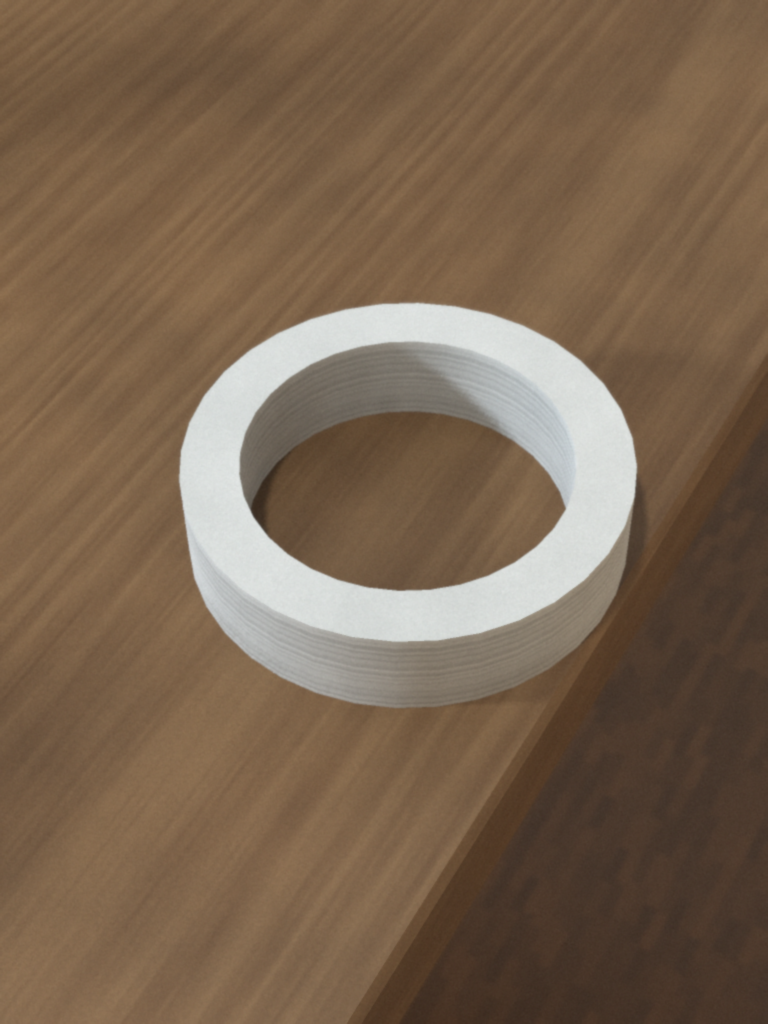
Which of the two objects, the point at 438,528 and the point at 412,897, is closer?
the point at 412,897

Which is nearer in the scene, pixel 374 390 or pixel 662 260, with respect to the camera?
pixel 374 390

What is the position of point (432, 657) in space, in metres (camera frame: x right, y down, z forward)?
(0.010, 0.030, 0.385)

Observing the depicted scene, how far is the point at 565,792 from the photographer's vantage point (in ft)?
4.629

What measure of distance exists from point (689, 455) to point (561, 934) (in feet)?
3.098

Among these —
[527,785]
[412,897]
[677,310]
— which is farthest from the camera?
[677,310]

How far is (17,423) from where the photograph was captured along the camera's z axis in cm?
45.6

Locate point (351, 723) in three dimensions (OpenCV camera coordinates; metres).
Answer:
(-0.007, 0.046, 0.396)

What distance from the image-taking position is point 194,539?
404 millimetres

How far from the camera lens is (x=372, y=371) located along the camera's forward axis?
0.445m

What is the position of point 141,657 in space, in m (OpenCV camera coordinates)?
(-0.054, 0.032, 0.408)

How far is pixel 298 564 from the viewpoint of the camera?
394 millimetres

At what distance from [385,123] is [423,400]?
117mm

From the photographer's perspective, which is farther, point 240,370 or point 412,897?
point 240,370

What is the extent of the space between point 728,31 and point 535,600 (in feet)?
0.821

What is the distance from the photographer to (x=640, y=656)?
4.903ft

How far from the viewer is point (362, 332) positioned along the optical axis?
441 millimetres

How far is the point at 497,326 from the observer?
1.449 feet

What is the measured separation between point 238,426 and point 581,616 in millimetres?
90

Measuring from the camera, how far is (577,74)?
547mm

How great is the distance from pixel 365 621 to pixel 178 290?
0.462ft

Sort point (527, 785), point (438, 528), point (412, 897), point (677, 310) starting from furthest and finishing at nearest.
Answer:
1. point (677, 310)
2. point (438, 528)
3. point (527, 785)
4. point (412, 897)

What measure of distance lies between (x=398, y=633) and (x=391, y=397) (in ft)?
0.292
